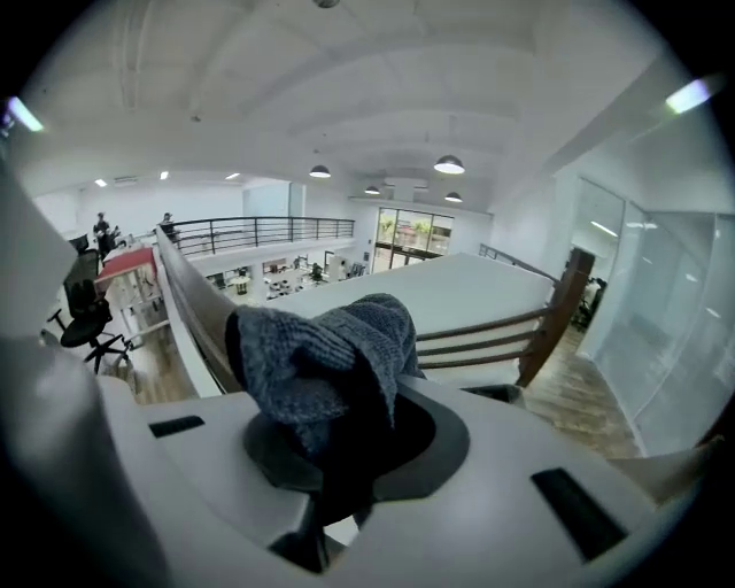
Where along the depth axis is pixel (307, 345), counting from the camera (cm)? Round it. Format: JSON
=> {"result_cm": 7}
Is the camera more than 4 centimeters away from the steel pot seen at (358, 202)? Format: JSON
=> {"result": null}
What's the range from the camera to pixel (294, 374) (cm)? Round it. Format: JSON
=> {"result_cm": 7}
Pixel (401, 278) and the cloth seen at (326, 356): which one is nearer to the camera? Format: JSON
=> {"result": "cloth seen at (326, 356)"}
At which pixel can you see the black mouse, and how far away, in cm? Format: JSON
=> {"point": null, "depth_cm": null}
